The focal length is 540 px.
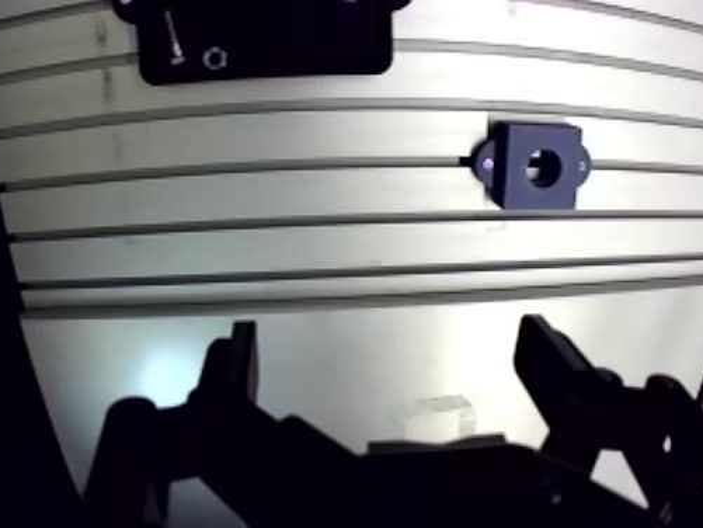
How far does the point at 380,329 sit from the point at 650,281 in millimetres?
311

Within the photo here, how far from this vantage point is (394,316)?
1.631 feet

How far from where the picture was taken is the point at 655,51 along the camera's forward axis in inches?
17.26

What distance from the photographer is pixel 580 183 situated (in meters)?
0.469

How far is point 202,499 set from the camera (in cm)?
56.4

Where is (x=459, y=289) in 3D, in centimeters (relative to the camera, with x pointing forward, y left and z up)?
(50.8, -10.3, -2.4)

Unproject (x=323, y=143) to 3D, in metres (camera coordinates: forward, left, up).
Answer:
(0.440, 0.022, 0.100)

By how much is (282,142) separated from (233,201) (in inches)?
2.59

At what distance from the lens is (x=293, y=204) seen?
0.456 metres

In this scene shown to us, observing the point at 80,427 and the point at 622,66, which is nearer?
the point at 622,66

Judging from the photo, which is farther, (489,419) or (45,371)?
(489,419)

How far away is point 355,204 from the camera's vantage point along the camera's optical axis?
463 mm

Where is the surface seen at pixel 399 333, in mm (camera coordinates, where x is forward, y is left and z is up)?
(505, -45, -65)

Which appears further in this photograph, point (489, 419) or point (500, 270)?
point (489, 419)

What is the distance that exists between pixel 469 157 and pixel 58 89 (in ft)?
1.188

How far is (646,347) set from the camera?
0.555 meters

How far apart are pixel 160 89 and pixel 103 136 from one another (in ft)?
0.214

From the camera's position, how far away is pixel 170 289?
473 mm

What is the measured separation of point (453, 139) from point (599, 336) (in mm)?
274

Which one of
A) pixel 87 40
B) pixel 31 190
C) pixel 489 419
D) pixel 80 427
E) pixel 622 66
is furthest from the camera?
pixel 489 419

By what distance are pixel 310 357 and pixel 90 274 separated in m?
0.221

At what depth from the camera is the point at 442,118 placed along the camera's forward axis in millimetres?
444

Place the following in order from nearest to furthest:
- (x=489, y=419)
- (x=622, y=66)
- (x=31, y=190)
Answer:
(x=31, y=190), (x=622, y=66), (x=489, y=419)
